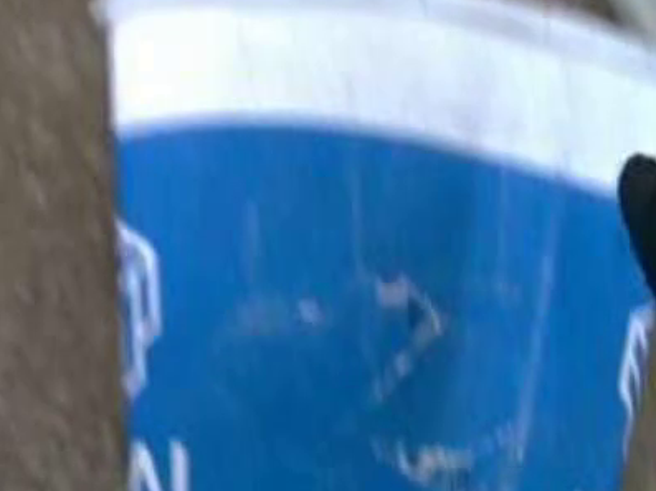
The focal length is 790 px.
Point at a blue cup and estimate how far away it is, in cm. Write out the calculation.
Position in the image: (366, 390)
Edges: (121, 338), (649, 336)
Size in the image = sqrt((649 - 121)^2 + (338 - 336)^2) = 528 px
True size: about 10.0 cm
Depth = focal length * true size / size in the image = 790 * 10.0 / 528 = 15.0 cm
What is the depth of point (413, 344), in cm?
14.3
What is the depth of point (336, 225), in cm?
14.3
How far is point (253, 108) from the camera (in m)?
0.143
